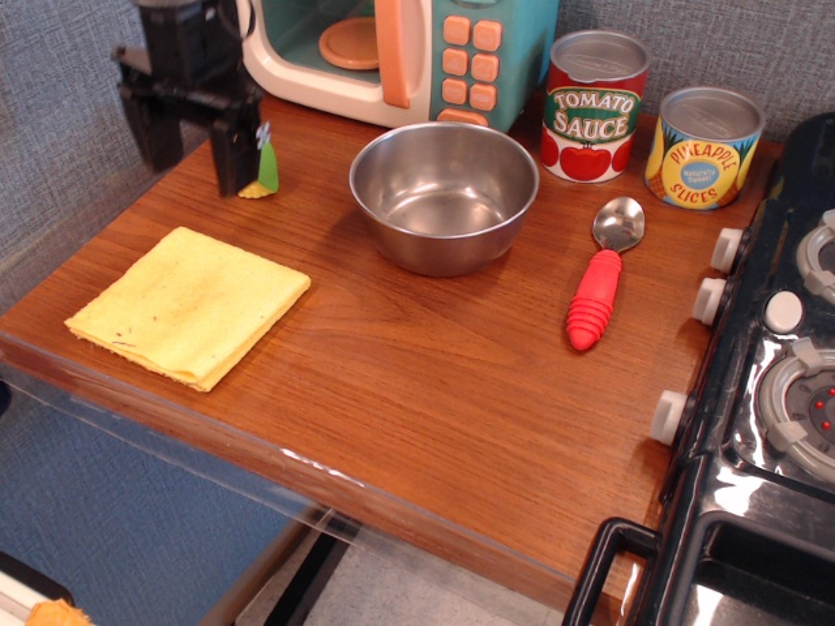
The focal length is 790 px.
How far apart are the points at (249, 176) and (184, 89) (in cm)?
6.3
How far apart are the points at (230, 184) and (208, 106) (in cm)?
4.5
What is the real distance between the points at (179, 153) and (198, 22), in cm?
10.2
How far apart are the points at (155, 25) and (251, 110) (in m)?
0.062
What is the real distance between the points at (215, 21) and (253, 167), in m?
0.082
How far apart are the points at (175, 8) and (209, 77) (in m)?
0.045
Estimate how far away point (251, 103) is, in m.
0.413
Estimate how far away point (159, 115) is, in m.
0.464
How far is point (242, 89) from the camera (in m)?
0.419
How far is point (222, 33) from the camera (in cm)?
42.6
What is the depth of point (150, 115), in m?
0.458
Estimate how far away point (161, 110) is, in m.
0.452
